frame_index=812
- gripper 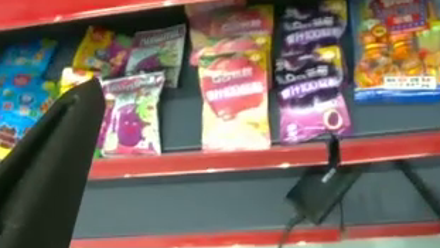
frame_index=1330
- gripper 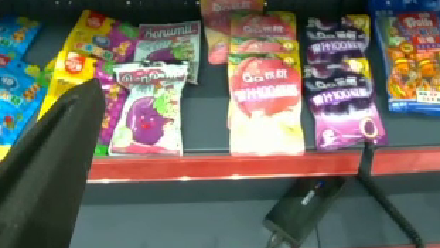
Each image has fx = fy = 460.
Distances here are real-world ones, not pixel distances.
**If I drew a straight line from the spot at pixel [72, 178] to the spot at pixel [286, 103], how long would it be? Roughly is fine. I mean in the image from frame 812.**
My estimate is 654 mm.

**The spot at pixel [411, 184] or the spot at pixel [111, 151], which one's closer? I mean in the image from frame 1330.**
That would be the spot at pixel [111, 151].

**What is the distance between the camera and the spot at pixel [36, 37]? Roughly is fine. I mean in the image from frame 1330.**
The depth is 801 mm.

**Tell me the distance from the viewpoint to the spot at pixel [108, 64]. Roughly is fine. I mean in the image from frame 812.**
883 mm, roughly.

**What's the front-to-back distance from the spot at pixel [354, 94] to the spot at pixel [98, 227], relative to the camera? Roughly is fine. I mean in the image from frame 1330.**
I'd say 307 mm.

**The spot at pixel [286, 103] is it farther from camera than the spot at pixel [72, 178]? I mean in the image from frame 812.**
Yes.

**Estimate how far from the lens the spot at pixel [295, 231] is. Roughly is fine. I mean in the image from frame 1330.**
I'd say 1004 mm.

